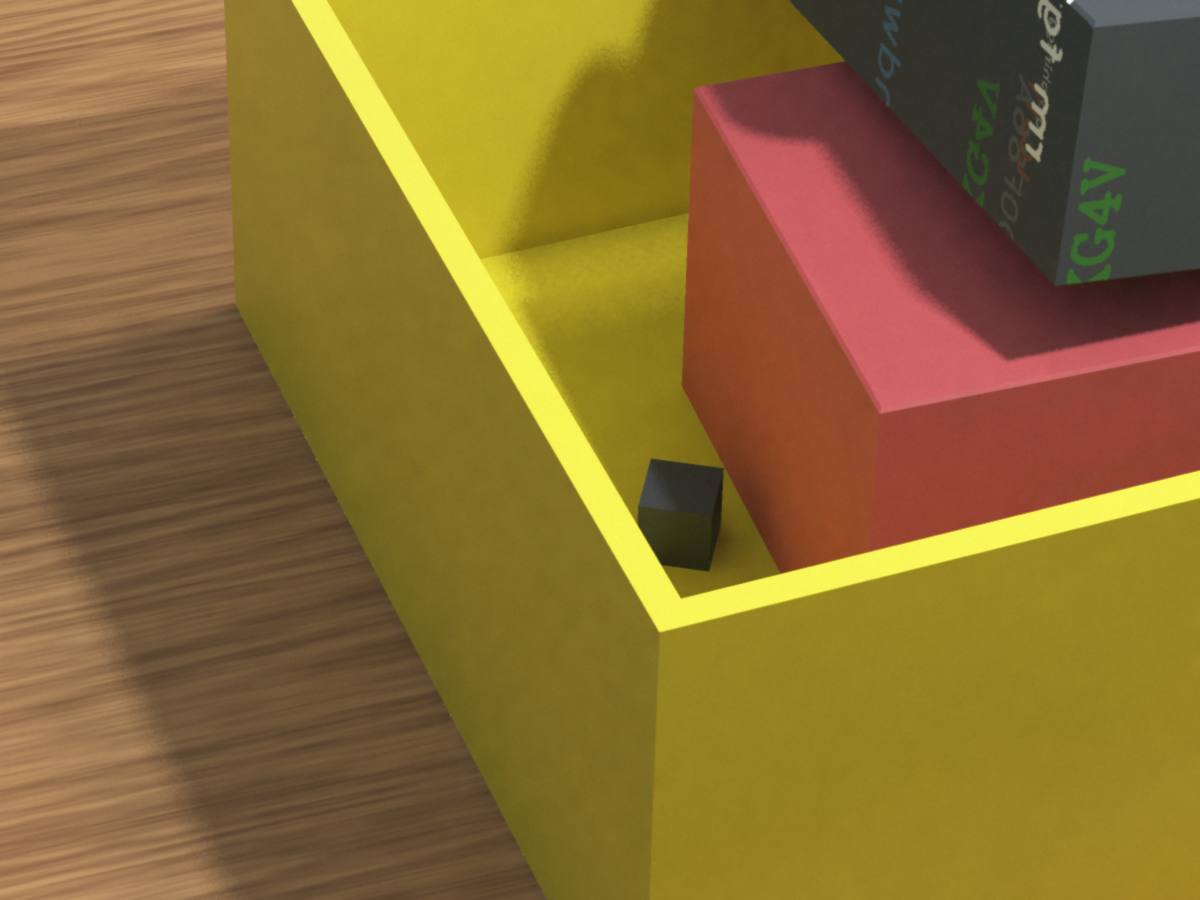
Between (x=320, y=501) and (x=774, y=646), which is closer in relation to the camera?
(x=774, y=646)

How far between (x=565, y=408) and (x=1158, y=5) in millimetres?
142

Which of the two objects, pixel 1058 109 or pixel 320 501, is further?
pixel 320 501

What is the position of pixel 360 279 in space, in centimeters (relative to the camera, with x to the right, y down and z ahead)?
(-5.1, -3.6, 100.5)

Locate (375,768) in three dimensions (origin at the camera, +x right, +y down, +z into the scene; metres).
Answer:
(-0.047, 0.067, 1.003)

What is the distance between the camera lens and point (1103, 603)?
0.899 metres

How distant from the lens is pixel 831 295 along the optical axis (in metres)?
0.984

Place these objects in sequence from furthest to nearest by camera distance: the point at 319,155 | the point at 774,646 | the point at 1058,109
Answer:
the point at 319,155
the point at 1058,109
the point at 774,646

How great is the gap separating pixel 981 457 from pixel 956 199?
6.6 cm

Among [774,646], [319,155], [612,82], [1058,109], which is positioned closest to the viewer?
[774,646]

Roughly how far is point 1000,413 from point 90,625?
209 mm

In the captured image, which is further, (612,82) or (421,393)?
(612,82)

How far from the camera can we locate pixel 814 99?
103.6 cm

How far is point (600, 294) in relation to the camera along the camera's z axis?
3.677 ft

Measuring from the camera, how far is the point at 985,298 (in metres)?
0.984

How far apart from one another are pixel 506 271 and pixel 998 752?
255 mm

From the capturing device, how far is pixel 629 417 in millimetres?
1087

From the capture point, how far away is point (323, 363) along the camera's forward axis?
1052 mm

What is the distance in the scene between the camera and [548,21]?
109.3cm

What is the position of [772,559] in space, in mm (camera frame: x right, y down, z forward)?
(38, 24, 1050)

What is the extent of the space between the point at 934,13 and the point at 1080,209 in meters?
0.066

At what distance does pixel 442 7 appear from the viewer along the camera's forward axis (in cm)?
107.9

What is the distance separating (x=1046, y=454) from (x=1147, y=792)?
0.080 m
